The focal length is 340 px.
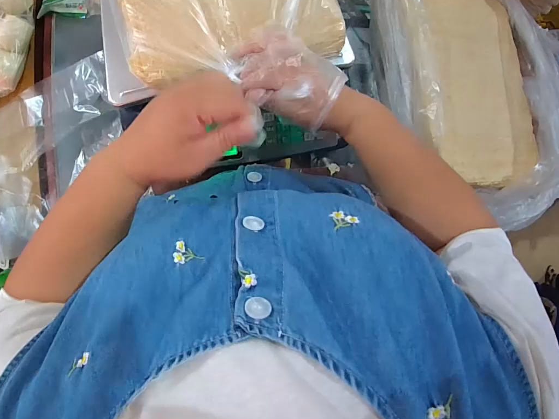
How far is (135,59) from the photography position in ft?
1.181

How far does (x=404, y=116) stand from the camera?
47.8cm

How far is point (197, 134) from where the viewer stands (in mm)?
250

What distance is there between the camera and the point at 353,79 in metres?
0.615

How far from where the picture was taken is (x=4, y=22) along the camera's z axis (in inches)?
14.36

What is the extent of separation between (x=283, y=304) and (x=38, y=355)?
17.4 cm

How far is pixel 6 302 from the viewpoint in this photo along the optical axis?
0.766 feet

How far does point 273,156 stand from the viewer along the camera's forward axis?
511 mm

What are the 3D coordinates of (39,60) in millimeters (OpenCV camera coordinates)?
(-438, -299, 472)

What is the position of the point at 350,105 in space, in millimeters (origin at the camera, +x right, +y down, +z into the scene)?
(76, -102, 325)

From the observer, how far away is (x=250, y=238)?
0.839 ft

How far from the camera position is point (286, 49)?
326 millimetres

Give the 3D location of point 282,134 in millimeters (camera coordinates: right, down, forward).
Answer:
(7, -109, 488)
